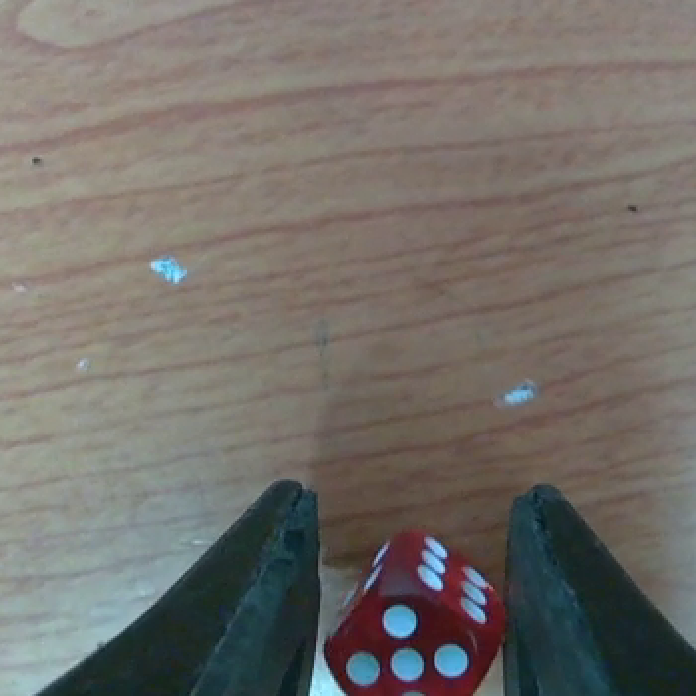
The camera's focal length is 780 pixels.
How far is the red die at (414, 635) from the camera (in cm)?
8.1
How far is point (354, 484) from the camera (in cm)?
9.9
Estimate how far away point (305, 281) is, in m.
0.098
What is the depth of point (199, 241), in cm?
10.0
